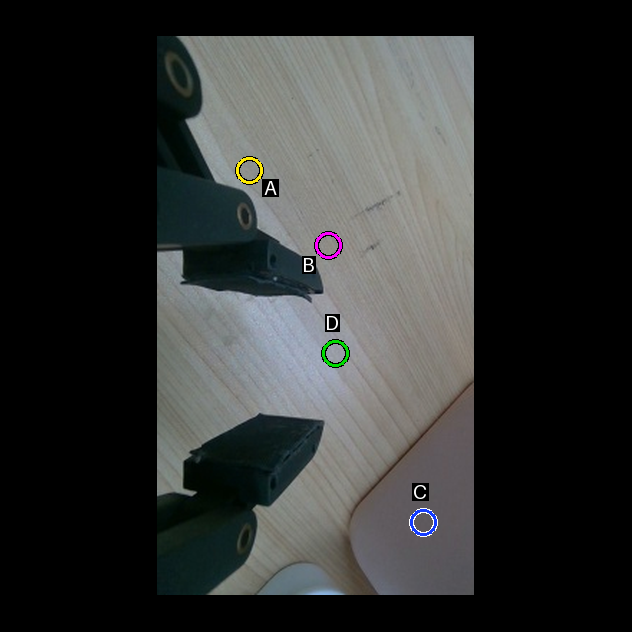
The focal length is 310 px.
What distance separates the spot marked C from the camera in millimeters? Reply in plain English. It's about 150 millimeters away.
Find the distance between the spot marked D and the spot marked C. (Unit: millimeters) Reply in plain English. 96 millimeters or so.
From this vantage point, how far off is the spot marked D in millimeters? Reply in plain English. 181 millimeters or so.
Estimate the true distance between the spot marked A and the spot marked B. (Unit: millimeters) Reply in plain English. About 58 millimeters apart.
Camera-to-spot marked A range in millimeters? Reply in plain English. 167 millimeters.
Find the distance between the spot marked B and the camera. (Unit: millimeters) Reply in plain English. Estimated at 182 millimeters.
